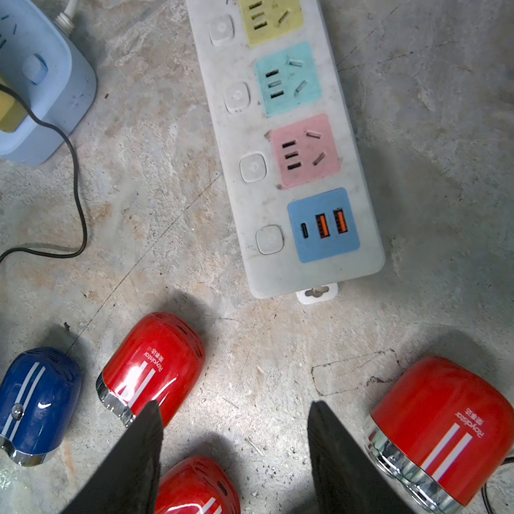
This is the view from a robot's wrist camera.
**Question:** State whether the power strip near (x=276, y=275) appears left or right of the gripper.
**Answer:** My answer: right.

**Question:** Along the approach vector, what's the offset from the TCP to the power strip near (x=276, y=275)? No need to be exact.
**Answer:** 8 cm ahead.

